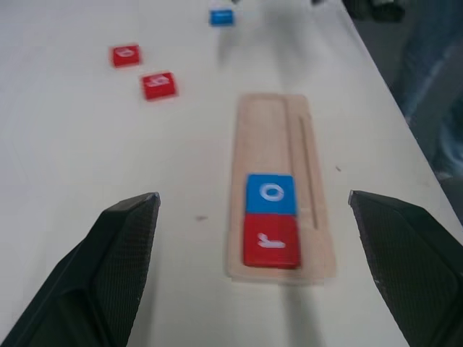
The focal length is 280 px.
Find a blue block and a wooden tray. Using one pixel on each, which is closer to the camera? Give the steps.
Blue block: at (270, 193), depth ≈ 17.6 cm
Wooden tray: at (273, 140), depth ≈ 22.2 cm
Compare the depths: 17.6 < 22.2
Closer to the camera: blue block
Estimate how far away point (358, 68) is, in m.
0.29
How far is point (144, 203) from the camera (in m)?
0.09
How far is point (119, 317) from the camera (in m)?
0.07
